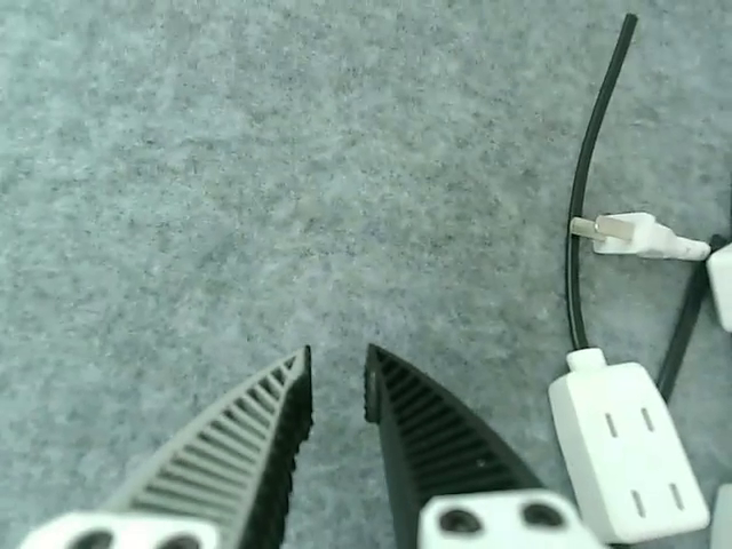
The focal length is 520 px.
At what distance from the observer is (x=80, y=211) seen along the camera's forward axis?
6.82 inches

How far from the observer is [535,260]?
19.5 cm

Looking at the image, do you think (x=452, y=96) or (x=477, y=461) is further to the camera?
(x=452, y=96)

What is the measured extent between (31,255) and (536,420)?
0.17m

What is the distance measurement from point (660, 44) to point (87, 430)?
0.28 metres

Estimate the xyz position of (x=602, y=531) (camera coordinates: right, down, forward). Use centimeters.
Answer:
(6.8, 7.4, 14.9)

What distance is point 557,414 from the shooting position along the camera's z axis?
17.2 cm

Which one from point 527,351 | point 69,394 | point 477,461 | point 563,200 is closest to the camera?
point 477,461

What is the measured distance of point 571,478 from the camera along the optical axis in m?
0.16

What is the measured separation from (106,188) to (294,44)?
9.2cm

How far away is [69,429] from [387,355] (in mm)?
100

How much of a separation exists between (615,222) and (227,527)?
166 millimetres

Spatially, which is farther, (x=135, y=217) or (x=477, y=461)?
(x=135, y=217)

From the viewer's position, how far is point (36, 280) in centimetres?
16.4

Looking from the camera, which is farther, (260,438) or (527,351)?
(527,351)

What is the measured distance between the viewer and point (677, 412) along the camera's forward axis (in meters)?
0.18

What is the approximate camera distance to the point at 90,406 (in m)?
0.15

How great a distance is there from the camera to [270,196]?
0.19m

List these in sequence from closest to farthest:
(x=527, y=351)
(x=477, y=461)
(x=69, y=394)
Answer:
(x=477, y=461)
(x=69, y=394)
(x=527, y=351)

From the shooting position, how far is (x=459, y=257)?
191mm

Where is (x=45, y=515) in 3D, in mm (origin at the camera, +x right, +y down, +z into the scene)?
(-90, 67, 145)

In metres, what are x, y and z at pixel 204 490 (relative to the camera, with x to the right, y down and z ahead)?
(-0.025, 0.034, 0.081)

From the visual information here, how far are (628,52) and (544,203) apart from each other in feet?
0.31
